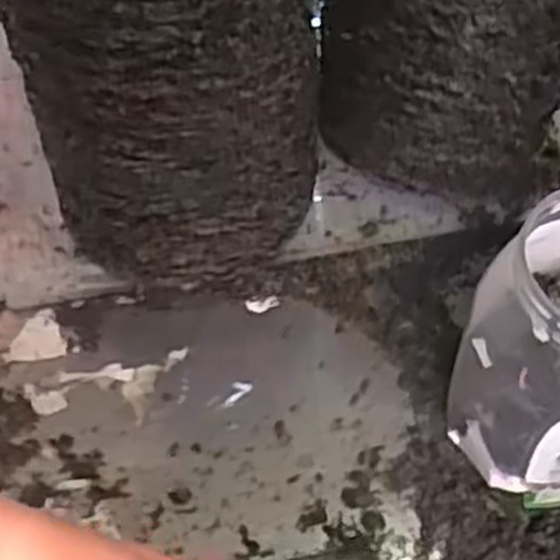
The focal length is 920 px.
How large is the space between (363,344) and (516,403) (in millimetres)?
189

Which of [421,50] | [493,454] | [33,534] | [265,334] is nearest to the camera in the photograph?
[33,534]

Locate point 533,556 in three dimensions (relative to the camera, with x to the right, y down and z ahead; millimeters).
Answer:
(164, 180, 591)

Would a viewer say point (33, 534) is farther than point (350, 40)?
No

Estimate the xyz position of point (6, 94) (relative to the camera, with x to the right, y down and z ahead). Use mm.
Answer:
(-251, -171, 868)

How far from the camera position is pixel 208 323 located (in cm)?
71.8

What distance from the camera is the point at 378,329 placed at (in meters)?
0.703

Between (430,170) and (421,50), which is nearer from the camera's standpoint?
(421,50)

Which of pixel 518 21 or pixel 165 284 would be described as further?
pixel 165 284

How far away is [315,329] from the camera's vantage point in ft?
2.326

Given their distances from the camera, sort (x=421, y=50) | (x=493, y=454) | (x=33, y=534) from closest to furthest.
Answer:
(x=33, y=534) < (x=493, y=454) < (x=421, y=50)

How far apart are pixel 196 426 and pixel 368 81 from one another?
28.2cm

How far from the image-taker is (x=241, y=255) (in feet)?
2.305

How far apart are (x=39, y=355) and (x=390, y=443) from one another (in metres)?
0.269

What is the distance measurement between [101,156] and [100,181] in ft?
0.083

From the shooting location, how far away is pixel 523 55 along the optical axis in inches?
24.52

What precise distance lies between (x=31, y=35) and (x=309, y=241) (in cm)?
27.4

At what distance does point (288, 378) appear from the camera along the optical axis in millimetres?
681

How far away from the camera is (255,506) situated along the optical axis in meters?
0.624

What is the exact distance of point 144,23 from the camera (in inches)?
20.90

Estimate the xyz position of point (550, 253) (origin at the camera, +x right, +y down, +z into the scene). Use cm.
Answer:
(16.9, -1.7, 56.4)

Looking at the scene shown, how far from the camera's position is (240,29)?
1.812 ft

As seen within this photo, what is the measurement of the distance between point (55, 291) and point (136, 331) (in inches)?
2.83
